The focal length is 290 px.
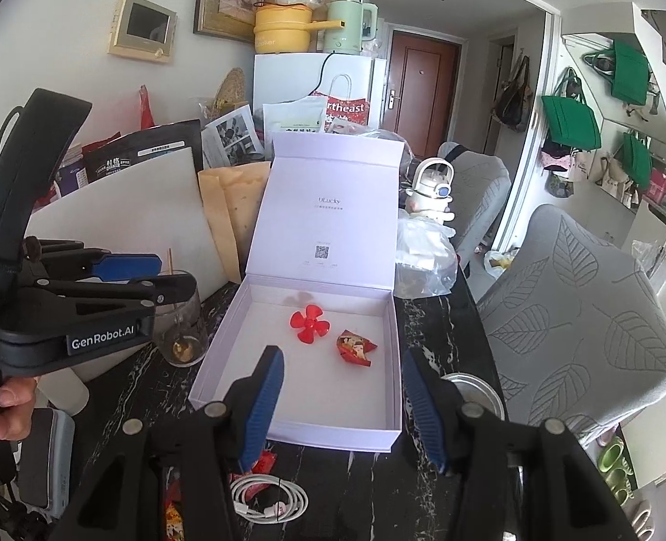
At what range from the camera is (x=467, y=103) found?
2.932m

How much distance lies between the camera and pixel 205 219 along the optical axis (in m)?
0.442

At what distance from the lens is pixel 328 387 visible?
1.145 ft

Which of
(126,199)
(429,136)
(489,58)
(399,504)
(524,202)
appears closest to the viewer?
(399,504)

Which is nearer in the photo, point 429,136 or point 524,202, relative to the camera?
point 524,202

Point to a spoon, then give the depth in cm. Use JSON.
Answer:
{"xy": [182, 327], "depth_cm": 30.8}

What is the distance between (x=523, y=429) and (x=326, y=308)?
15.72 inches

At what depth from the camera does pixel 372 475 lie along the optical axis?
25.8cm

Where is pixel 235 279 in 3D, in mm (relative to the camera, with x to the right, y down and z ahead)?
(-170, 15, 493)

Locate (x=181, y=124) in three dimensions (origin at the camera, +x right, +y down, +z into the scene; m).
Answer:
(-0.252, -0.242, 0.394)

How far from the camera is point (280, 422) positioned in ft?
0.834

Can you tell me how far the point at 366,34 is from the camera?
0.865 metres

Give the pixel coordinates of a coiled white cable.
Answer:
[270,498]

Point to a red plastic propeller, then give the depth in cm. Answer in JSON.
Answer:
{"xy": [308, 322], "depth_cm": 40.4}

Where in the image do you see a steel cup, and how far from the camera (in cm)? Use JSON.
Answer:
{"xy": [475, 391], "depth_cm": 30.3}

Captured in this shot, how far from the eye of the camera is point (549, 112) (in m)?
1.241

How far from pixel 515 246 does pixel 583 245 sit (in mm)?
1864

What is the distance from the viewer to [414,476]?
10.04 inches

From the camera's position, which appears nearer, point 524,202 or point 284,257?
point 284,257

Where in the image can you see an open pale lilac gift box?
(389, 322)

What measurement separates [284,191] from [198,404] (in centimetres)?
35.1

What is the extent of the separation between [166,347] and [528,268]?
25.05 inches

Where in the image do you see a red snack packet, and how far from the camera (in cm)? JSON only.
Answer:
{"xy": [354, 346], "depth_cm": 37.0}
